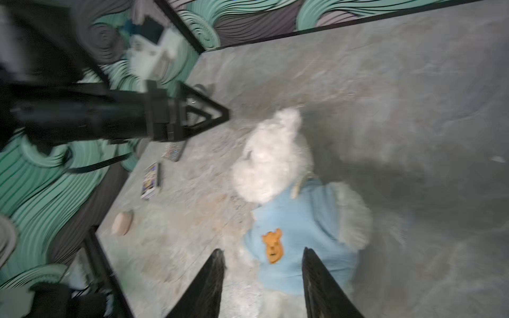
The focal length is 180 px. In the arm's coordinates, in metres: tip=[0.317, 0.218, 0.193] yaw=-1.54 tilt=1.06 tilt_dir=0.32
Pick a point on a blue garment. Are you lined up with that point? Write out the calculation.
Blue garment: pixel (306, 216)
Going straight down, the gripper lands at: (326, 262)
Error right in the image ≈ 0.006 m (measured parallel to the ground, though from here the point appears left of the landing spot)
Error up in the image ≈ 0.036 m
Image right, in the arm's axes = (cos(yaw), sin(yaw)) = (cos(-1.54), sin(-1.54)) = (0.031, -1.000)
Image up, in the arm's axes = (-sin(yaw), cos(yaw)) = (1.000, 0.031)
Move = error right × image right + error up × image up = 0.006 × (0.031, -1.000) + 0.036 × (1.000, 0.031) = (0.036, -0.005) m
Goal = tip + move = (0.317, 0.218) + (0.036, -0.005) = (0.353, 0.213) m
Distance to move = √(0.036² + (-0.005)²) = 0.036 m
Lined up (within 0.02 m)? 0.036 ≥ 0.02, so no
